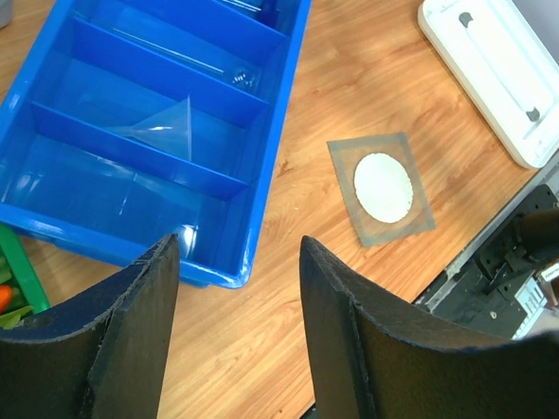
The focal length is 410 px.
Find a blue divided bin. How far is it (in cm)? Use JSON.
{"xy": [166, 32], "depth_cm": 42.2}
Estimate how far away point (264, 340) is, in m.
0.383
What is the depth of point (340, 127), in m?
0.485
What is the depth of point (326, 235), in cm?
43.8
